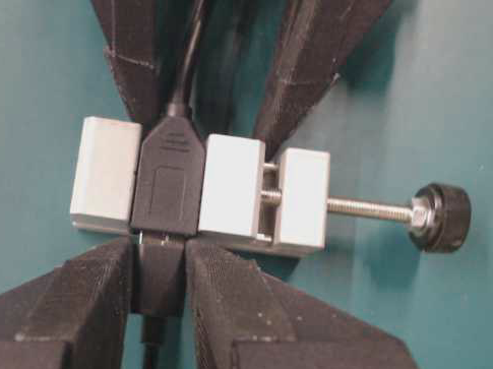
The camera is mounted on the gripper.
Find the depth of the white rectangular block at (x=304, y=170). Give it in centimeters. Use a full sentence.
The white rectangular block at (x=304, y=170) is at a depth of 16.1 centimeters.

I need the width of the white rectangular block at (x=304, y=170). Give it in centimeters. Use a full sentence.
The span of the white rectangular block at (x=304, y=170) from edge to edge is 1.1 centimeters.

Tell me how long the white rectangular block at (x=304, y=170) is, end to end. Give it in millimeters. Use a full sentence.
The span of the white rectangular block at (x=304, y=170) along its longest direction is 27 millimeters.

